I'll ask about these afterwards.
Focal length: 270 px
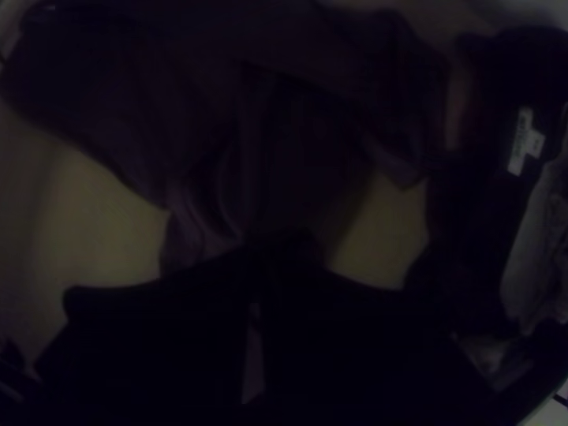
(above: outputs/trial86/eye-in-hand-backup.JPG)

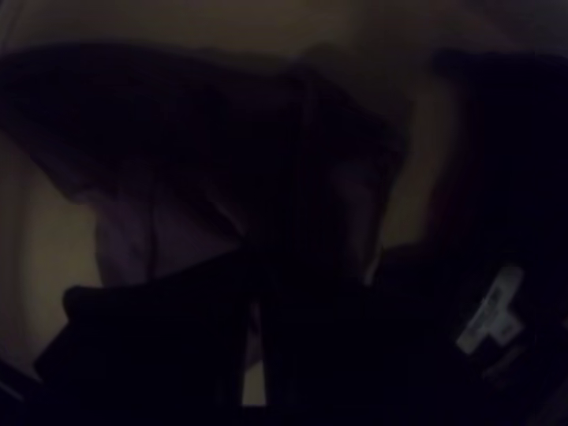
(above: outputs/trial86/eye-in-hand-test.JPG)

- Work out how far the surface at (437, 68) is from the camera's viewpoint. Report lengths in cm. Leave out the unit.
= 15.9
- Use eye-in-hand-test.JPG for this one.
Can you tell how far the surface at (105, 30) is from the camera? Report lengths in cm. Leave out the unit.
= 18.0
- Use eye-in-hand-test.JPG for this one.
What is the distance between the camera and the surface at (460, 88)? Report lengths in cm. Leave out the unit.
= 15.8
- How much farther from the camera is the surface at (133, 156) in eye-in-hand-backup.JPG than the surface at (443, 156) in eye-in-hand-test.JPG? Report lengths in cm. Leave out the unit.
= 4.4
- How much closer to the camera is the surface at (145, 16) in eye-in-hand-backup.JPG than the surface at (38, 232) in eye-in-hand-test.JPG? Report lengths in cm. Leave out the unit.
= 2.8
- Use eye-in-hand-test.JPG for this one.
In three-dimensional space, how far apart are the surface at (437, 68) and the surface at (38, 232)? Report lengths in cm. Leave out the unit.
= 40.1
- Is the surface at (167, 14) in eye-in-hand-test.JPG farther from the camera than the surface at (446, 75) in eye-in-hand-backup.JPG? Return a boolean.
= False
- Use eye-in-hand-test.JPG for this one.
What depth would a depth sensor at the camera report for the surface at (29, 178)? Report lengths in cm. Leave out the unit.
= 19.8
